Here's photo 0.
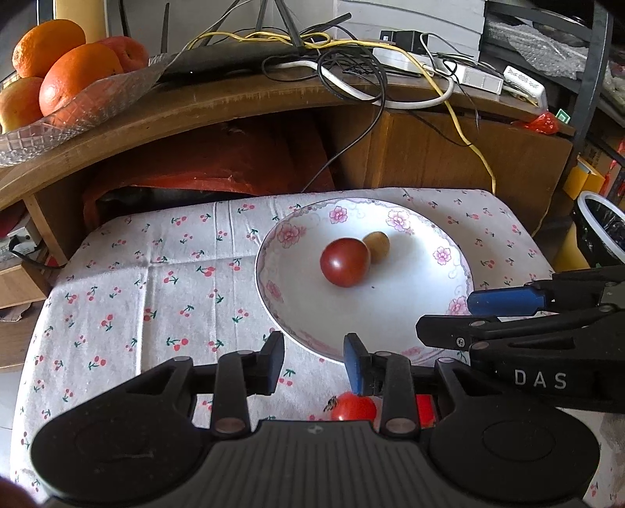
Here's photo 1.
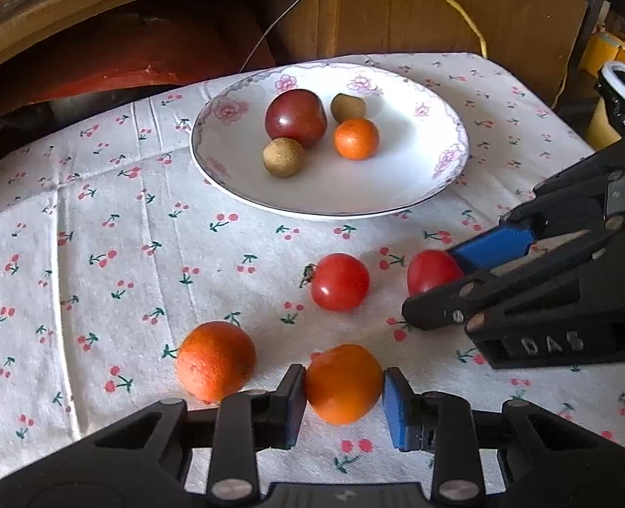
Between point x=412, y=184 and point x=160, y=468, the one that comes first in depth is point x=160, y=468.
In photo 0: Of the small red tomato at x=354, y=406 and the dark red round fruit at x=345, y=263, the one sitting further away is the dark red round fruit.
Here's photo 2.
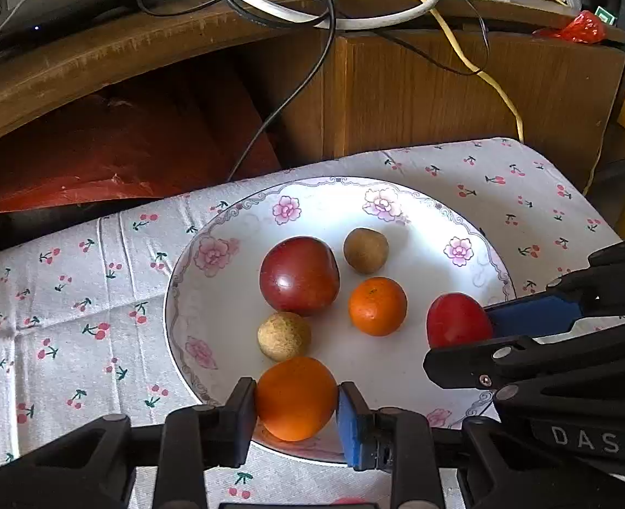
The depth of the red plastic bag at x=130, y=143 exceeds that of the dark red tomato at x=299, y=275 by 0.090 metres.
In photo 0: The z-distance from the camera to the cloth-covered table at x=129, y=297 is 0.235 metres.
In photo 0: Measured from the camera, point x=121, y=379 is 0.181 metres away.
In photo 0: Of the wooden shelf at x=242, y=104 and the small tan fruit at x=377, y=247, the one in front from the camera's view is the wooden shelf.
